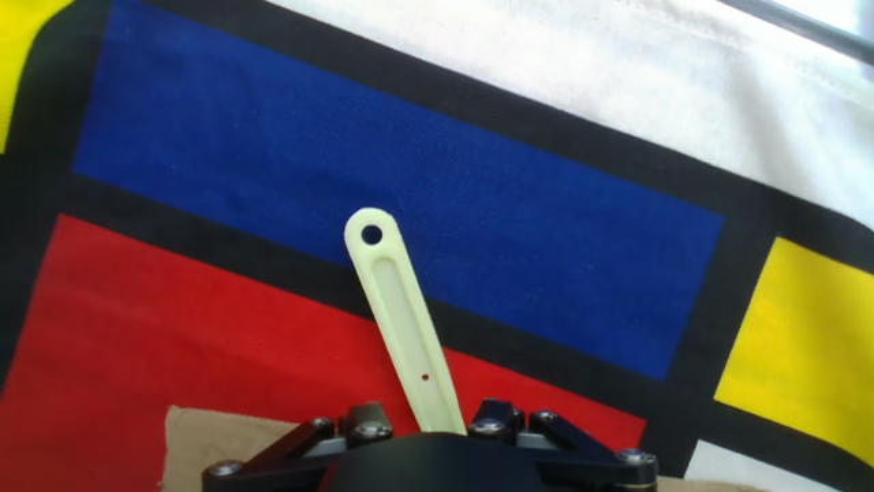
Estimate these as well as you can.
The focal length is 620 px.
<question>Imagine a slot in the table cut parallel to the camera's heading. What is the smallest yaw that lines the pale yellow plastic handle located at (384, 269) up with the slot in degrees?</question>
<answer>around 18°</answer>
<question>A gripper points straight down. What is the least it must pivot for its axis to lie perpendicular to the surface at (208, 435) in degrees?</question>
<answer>around 3°</answer>
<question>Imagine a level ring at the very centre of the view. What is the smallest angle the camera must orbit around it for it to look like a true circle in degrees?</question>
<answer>around 4°</answer>
